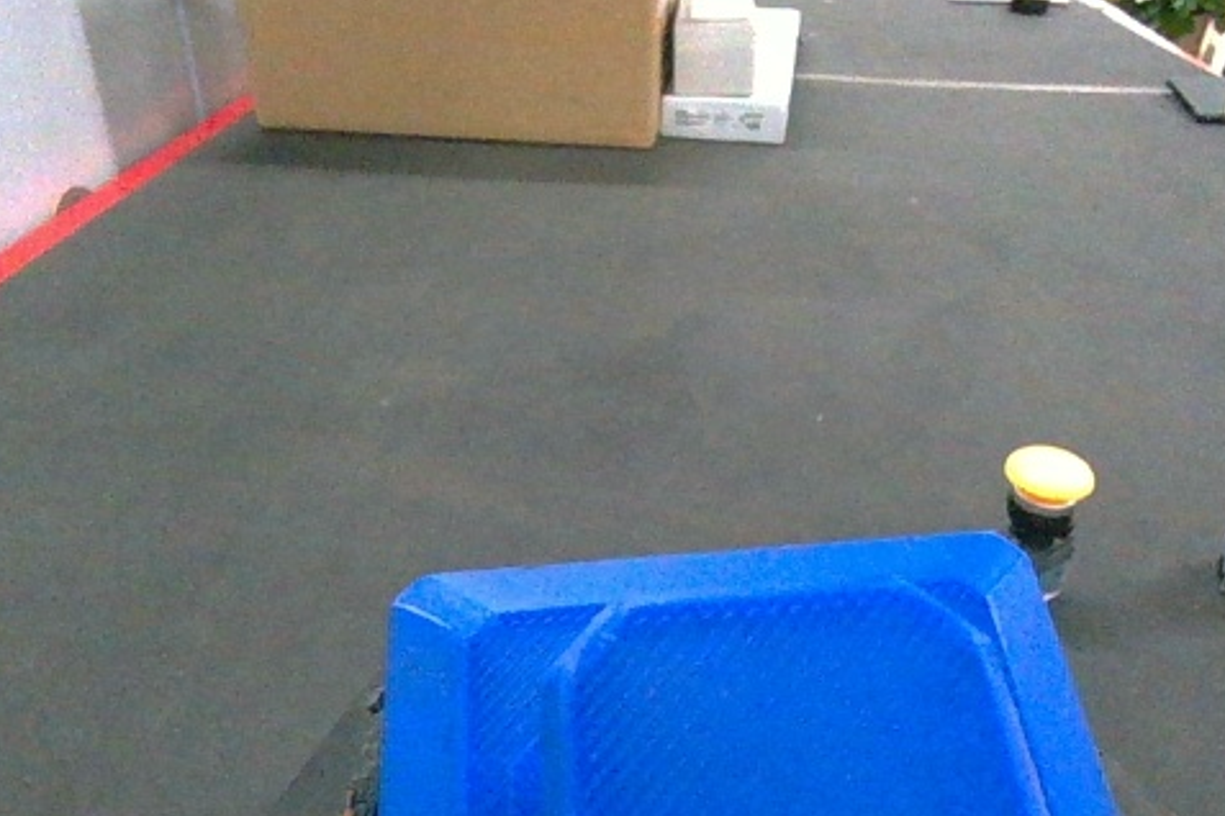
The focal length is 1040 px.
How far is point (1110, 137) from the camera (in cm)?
122.2
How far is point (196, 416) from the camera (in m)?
0.68
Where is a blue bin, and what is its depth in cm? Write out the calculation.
Position in the image: (766, 791)
Edge pixels: (383, 785), (1105, 785)
Size in pixels = 1105 − 383 = 722 px
Actual size ≈ 4.6 cm
Distance from the camera = focal length × actual size / size in pixels = 1040 × 4.6 / 722 = 6.6 cm
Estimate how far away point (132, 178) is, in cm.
106.7
